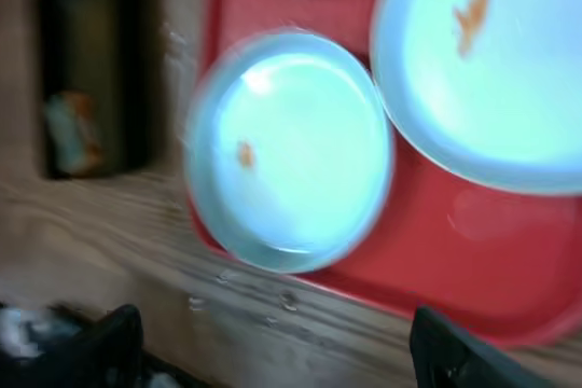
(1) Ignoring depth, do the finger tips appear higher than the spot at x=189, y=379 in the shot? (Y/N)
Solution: Y
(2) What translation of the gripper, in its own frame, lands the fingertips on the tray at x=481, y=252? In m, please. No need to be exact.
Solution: 0.13 to the right / 0.05 down / 0.11 forward
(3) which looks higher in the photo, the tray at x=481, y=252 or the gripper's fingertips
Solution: the tray at x=481, y=252
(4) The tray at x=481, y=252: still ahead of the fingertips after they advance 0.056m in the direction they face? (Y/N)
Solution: Y
